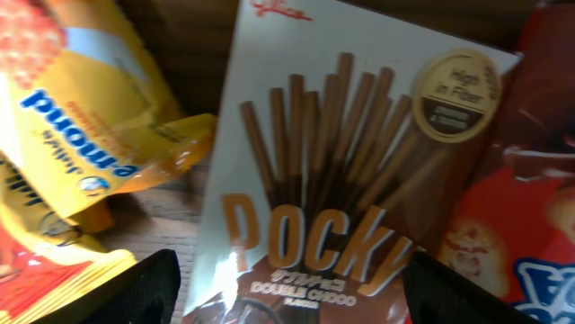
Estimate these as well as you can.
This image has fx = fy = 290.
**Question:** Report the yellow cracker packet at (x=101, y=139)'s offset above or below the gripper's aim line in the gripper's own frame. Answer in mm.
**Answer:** 42 millimetres up

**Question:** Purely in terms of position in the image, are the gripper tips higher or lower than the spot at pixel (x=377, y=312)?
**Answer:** Higher

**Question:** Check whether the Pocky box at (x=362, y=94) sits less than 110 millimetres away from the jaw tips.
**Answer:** Yes

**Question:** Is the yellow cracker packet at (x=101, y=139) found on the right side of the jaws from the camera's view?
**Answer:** No

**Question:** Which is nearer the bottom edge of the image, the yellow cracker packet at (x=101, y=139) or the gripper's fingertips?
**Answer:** The gripper's fingertips

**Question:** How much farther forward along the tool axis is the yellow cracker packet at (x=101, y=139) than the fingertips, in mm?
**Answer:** Around 5 millimetres

